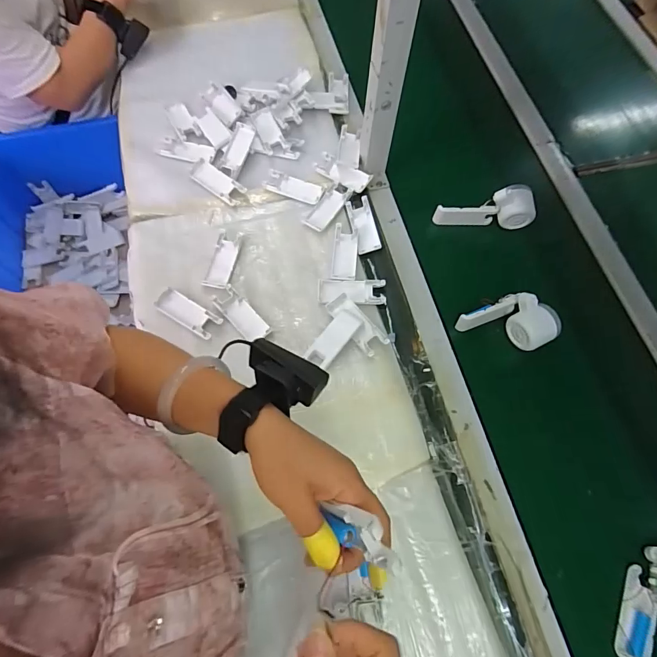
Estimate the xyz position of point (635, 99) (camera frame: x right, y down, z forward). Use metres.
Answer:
(0.760, -0.567, 1.004)

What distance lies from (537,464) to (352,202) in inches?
19.98

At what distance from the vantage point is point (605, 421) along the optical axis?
0.56 m

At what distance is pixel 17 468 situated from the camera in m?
0.20

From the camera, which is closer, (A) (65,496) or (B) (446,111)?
(A) (65,496)

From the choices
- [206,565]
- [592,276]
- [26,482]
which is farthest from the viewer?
[592,276]

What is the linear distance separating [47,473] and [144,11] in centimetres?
103.9

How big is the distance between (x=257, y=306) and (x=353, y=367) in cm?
17.9

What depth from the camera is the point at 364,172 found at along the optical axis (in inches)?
27.83

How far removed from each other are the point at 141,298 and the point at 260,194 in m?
0.26

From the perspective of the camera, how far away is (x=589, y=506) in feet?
1.86

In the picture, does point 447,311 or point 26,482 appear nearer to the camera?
point 26,482

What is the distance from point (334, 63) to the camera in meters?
0.83

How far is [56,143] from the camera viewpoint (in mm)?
856

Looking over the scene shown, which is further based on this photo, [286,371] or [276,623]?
[276,623]

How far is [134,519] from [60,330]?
0.13 meters

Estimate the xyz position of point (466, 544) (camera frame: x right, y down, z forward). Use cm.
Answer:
(17.8, 27.7, 52.0)

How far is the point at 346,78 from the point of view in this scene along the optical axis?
800 millimetres

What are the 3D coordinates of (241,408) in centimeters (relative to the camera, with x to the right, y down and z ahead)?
(-6.7, 6.2, 31.3)

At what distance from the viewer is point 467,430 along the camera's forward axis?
573 mm

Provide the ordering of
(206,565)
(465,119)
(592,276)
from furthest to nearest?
(465,119) → (592,276) → (206,565)

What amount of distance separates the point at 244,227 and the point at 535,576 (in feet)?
2.12

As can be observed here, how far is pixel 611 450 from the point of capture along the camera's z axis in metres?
0.56
